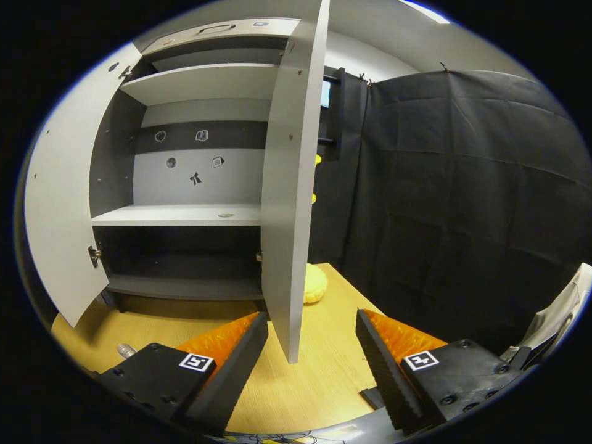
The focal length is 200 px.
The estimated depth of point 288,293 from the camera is 204 mm.
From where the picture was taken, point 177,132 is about 512 mm away.
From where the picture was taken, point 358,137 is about 1061 mm away.
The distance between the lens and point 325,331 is 469 mm.
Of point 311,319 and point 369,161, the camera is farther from point 369,161.
